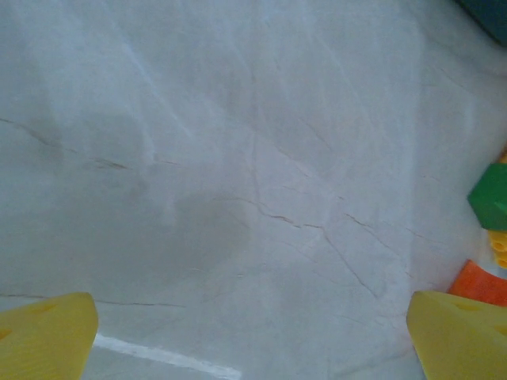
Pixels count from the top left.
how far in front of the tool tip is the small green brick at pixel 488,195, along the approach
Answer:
9.8 cm ahead.
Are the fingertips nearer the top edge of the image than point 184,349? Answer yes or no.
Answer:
Yes.
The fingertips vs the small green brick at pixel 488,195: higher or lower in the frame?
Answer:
The fingertips are lower in the frame.
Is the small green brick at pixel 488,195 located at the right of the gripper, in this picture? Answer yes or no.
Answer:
yes
